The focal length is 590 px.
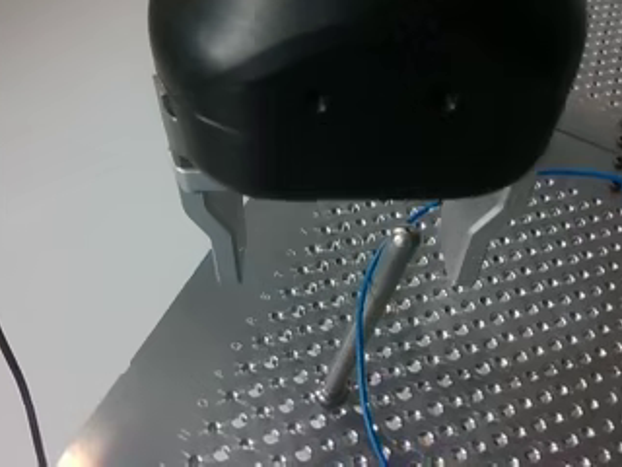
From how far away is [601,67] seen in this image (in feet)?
1.96

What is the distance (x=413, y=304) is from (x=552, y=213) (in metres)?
0.16

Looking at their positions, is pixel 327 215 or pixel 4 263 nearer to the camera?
pixel 4 263

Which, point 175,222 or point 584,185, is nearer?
point 175,222

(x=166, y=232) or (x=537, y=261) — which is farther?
(x=537, y=261)

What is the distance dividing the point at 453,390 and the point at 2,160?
0.34 metres

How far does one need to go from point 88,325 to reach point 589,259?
1.155ft

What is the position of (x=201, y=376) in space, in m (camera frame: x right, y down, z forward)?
(-0.064, 0.083, 0.339)

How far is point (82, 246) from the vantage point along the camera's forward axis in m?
0.38

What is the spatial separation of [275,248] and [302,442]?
13.3 cm

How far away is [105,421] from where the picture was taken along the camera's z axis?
31.5 cm

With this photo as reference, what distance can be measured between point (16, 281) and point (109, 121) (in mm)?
152

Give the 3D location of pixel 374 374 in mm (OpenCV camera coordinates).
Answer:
(39, 86, 359)

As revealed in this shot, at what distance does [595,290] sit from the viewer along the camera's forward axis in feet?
1.40

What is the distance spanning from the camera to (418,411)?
34.8 cm

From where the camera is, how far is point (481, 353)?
378 mm

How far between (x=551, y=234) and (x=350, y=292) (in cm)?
17.0

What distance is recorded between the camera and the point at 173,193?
16.58 inches

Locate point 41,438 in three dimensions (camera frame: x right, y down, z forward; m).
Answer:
(-0.143, 0.109, 0.310)

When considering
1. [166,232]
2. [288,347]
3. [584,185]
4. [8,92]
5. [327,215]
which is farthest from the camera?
[584,185]

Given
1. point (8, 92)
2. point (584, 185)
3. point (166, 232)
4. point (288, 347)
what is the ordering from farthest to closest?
point (584, 185)
point (8, 92)
point (166, 232)
point (288, 347)

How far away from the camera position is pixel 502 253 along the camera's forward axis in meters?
0.43

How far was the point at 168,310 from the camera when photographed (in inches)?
14.22
